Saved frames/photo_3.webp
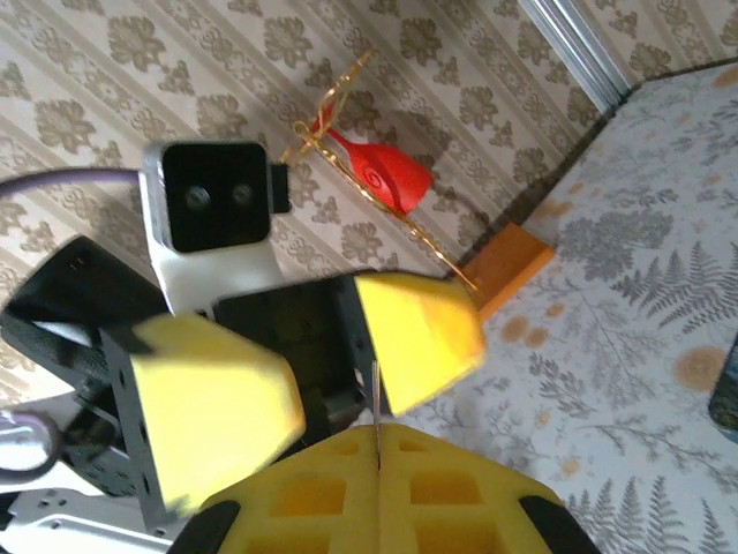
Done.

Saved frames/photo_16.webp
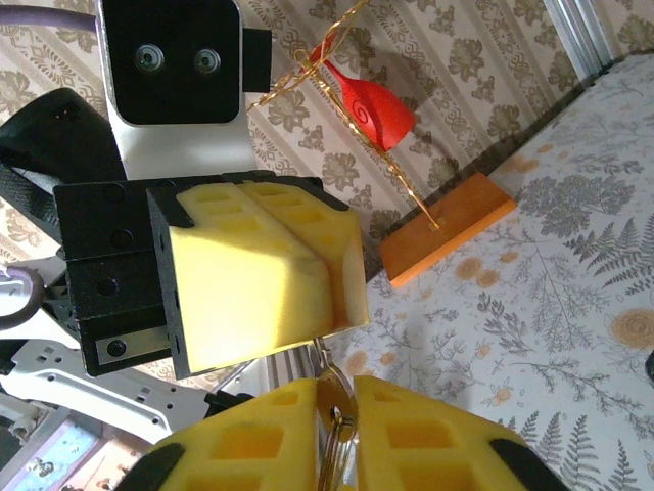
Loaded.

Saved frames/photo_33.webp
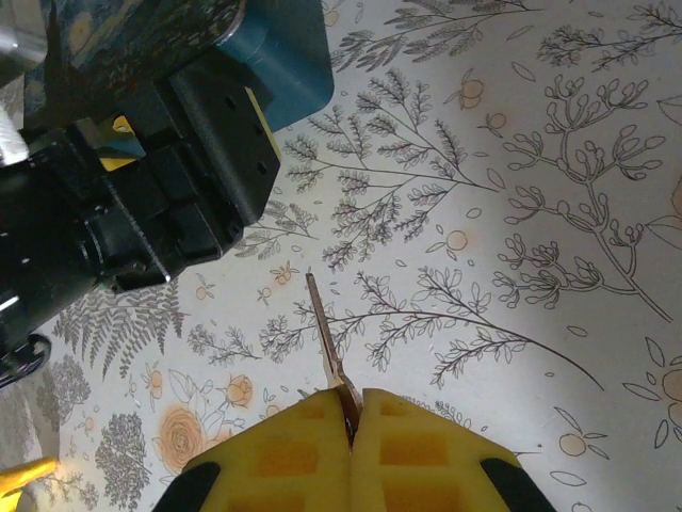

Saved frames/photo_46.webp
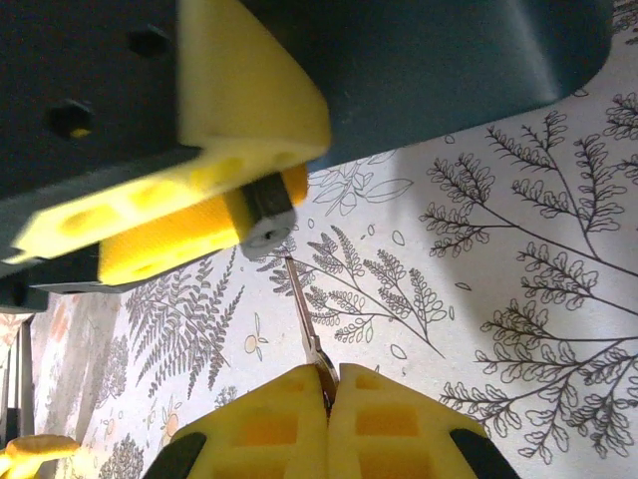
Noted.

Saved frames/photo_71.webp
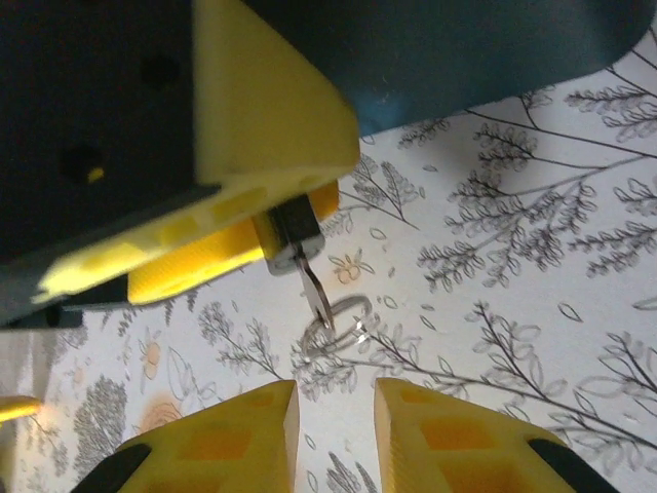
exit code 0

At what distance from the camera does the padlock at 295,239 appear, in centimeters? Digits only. 8.4
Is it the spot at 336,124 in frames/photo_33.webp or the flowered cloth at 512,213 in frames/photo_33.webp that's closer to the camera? flowered cloth at 512,213 in frames/photo_33.webp
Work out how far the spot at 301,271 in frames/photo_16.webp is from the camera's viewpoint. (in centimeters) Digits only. 8.0
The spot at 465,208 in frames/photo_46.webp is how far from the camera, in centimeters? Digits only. 11.6
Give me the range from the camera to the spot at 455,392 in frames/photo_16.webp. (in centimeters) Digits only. 42.1
